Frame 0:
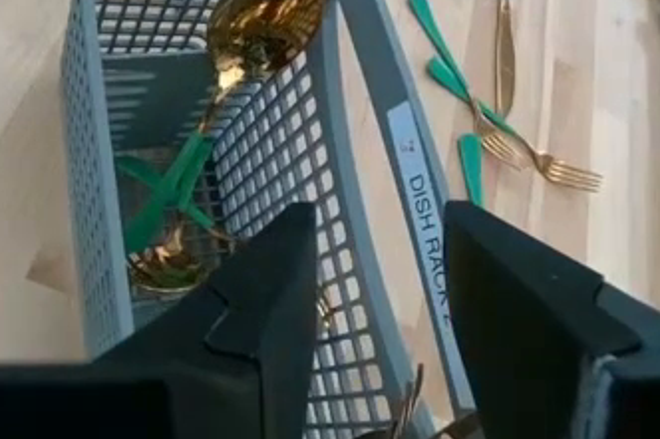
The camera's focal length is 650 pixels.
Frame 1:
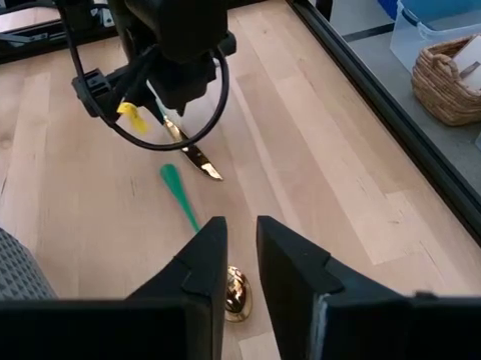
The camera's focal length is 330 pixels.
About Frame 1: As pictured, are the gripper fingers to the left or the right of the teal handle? right
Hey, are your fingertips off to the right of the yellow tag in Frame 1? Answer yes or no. yes
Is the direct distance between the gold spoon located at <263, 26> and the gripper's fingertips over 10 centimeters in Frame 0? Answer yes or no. yes
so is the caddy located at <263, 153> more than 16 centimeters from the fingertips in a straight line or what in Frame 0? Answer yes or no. yes
